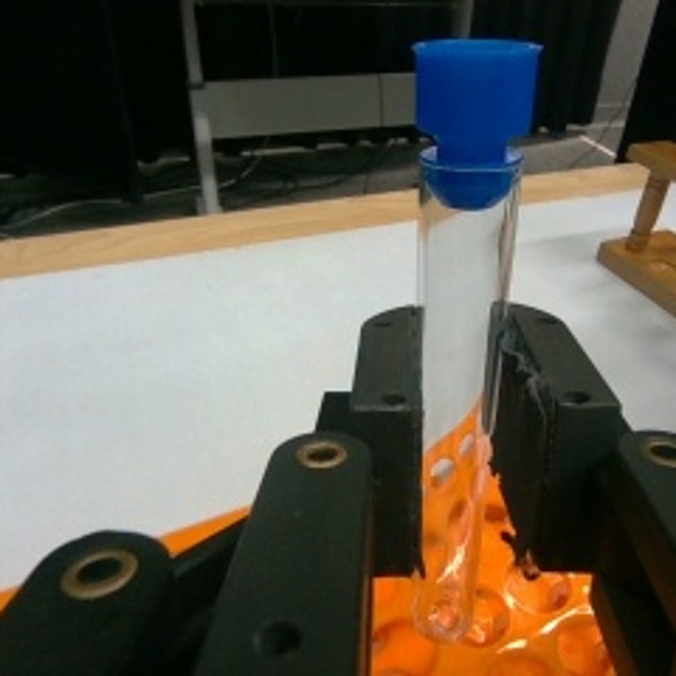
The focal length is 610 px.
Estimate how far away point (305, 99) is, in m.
1.72
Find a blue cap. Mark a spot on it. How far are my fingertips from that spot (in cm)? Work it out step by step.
Where the fingertips would meet: at (452, 379), depth ≈ 11.4 cm
Blue cap: at (477, 74), depth ≈ 6.6 cm
Ahead = object depth - fingertip depth = 6.6 - 11.4 = -4.8 cm
Right of the fingertips ≈ -0.1 cm
Down from the fingertips ≈ -3.6 cm
Distance = √(ahead² + right² + down²) = √((-4.8)² + (-0.1)² + (-3.6)²) = 6.0 cm
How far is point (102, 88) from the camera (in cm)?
146.0
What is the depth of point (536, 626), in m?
0.17
